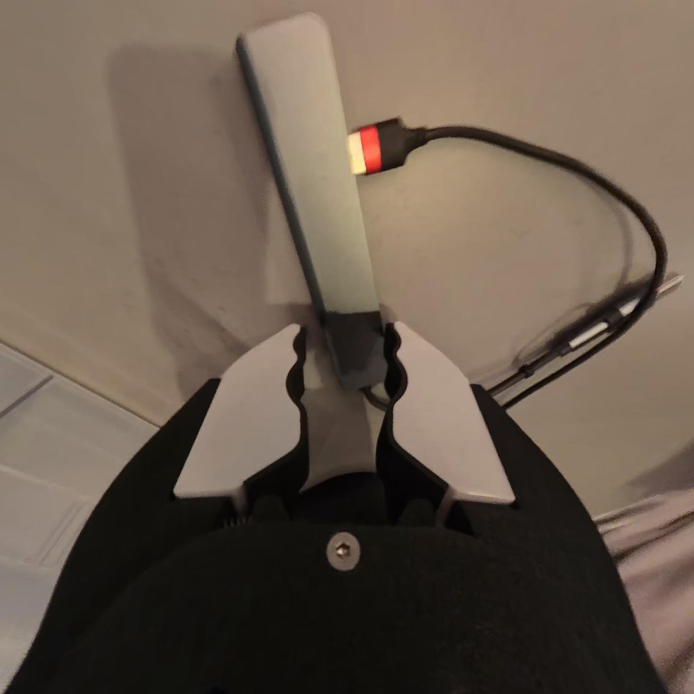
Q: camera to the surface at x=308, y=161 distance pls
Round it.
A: About 10 cm from the camera.
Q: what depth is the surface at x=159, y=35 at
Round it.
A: About 9 cm from the camera.
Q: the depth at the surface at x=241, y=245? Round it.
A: It's roughly 12 cm from the lens.
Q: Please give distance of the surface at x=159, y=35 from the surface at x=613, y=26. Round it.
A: Roughly 15 cm.
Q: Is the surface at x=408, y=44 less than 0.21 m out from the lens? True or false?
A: True.
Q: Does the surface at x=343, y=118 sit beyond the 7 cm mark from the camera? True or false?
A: True.
